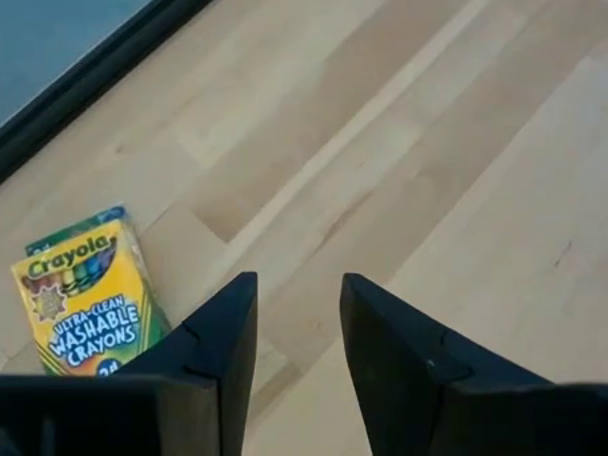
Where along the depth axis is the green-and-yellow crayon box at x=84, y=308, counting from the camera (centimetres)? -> 25 cm
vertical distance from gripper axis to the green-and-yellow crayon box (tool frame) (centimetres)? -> down: 8 cm
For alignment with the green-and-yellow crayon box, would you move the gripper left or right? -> left
